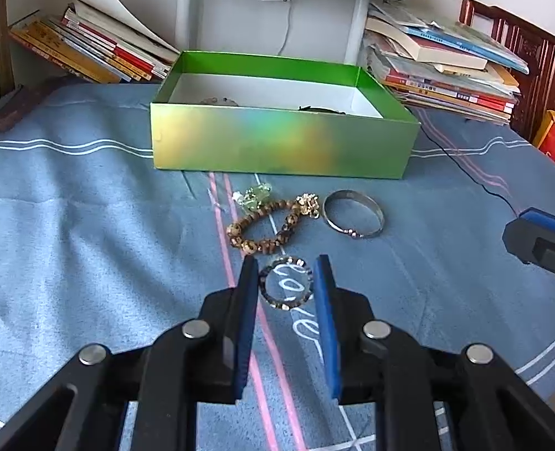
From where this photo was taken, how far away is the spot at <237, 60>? The depth is 444 millimeters.
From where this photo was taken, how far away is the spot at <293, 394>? The depth is 182 millimeters.
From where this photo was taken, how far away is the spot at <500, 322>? The depth is 231 millimeters.
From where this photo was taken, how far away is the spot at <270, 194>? The depth is 324 millimeters.
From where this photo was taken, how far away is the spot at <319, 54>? The depth is 675 millimeters.
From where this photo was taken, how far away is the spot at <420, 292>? The depth is 252 millimeters.
